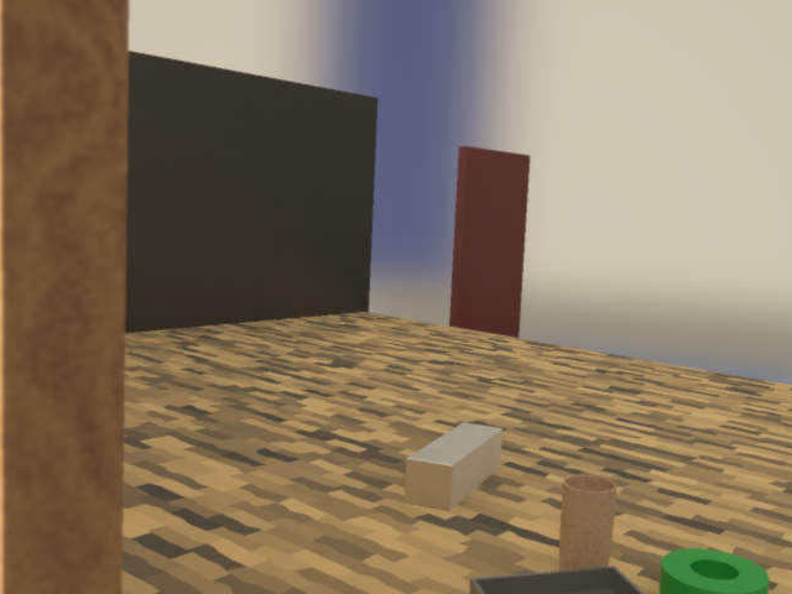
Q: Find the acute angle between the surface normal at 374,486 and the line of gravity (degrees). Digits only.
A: 0
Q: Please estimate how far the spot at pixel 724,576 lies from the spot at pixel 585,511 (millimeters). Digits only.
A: 107
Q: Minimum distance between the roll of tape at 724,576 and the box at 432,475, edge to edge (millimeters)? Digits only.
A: 189
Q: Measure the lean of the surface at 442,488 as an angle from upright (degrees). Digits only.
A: 0
